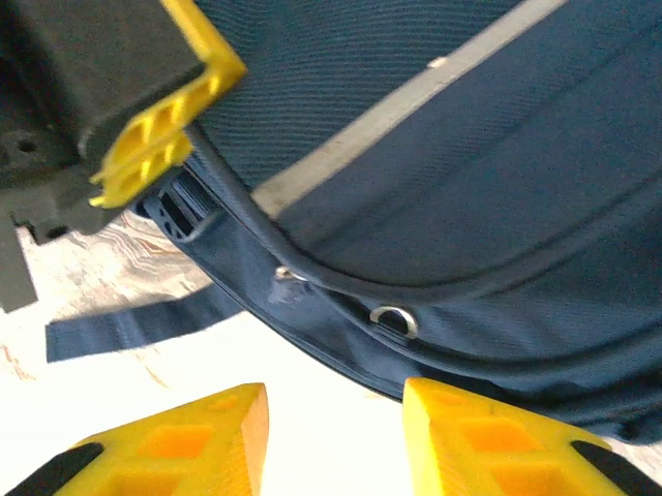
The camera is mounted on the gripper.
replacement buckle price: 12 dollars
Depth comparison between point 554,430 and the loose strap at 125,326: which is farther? Looks like the loose strap at 125,326.
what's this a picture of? it's a close-up of a dark blue fabric bag lying on a light surface, with yellow gripper fingers in front of it.
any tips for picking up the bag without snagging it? grip a firm fold of the fabric and keep the dangling strap clear of the fingers.
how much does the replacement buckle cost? 12 dollars
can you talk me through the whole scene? a navy fabric bag with a grey stripe fills the right side, with a metal ring and a strap trailing off it onto a pale, patterned surface. yellow gripper fingers poke in along the bottom edge, and a black and yellow mechanical part sits in the upper left.
